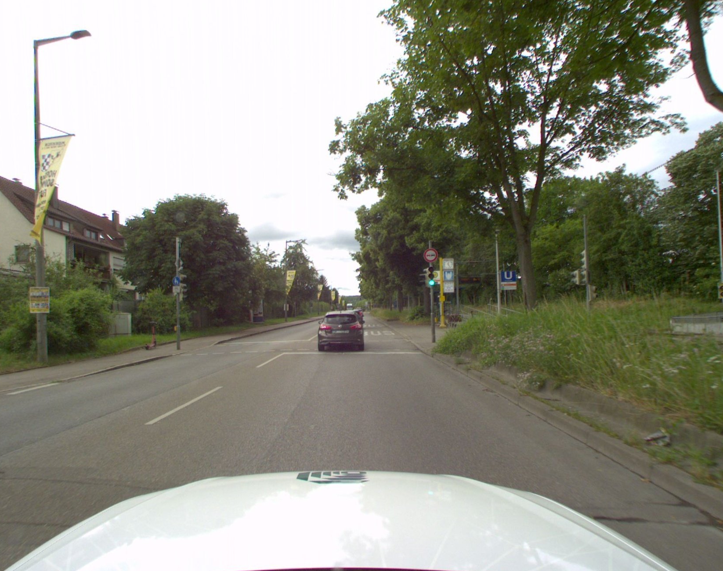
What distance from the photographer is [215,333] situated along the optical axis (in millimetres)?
28906

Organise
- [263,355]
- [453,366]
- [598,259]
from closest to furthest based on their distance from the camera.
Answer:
1. [453,366]
2. [263,355]
3. [598,259]

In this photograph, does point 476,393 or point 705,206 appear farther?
point 705,206

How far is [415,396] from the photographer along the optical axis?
7.60 metres

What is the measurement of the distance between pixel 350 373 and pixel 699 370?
669 centimetres

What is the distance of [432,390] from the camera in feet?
26.5

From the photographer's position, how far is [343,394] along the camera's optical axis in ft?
25.5

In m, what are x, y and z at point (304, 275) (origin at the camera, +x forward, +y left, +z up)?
(72.66, 10.17, 1.63)

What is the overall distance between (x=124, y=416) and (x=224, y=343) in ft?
53.4

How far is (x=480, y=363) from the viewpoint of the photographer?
10.1 meters

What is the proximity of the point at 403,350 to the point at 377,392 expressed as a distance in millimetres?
8532

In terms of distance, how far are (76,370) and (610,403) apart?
1373 cm

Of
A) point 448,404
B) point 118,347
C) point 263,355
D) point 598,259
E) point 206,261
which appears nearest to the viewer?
point 448,404

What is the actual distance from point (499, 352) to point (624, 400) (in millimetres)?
3896

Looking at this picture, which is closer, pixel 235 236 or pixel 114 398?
pixel 114 398

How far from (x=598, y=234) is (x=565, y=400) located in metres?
37.2

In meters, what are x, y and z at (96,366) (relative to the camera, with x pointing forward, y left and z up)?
(13.10, 8.70, -2.61)

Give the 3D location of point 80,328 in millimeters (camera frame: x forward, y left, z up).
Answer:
(15601, 10971, -1671)

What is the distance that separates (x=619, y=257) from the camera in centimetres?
3315

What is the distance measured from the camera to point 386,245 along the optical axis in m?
33.5

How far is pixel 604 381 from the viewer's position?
580 cm

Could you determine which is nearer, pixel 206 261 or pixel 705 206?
pixel 206 261

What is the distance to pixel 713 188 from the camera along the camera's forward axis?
31650 mm
